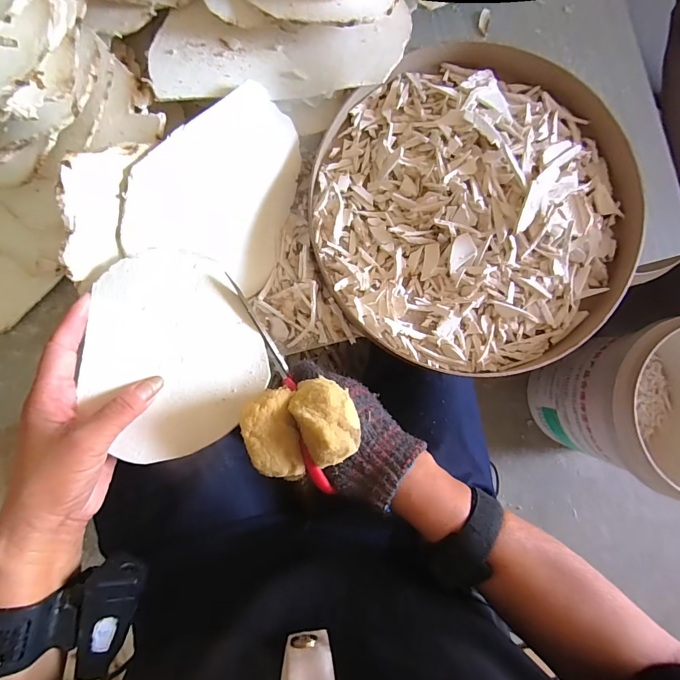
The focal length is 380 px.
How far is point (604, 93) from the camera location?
389mm

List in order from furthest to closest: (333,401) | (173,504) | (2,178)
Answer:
(173,504), (2,178), (333,401)

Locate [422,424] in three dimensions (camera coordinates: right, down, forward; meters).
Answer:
(0.089, 0.091, 0.411)

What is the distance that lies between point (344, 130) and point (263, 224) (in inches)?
4.88

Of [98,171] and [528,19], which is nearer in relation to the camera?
[98,171]

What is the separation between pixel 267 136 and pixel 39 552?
34.8cm

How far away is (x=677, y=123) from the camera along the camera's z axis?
0.606 meters

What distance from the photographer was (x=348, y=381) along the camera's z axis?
31.5 cm

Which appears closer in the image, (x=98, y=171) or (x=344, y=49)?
(x=98, y=171)

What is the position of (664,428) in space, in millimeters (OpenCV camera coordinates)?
(672, 182, 790)

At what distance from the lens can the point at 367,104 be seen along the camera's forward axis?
37.1 cm

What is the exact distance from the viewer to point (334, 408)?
0.256 m

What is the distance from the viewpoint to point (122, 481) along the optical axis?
1.325 ft

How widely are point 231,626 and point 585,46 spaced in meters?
0.614

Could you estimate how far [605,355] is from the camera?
2.237 ft

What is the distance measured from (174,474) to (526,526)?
33.3cm

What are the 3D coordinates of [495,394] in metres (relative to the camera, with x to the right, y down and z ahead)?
(0.373, 0.131, 0.913)

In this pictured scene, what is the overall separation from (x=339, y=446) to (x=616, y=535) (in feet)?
3.272

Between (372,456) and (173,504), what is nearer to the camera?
(372,456)

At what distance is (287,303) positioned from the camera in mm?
366

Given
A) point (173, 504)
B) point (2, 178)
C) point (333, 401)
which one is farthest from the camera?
point (173, 504)

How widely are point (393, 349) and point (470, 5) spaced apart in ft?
1.207

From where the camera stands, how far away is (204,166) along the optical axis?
323 millimetres
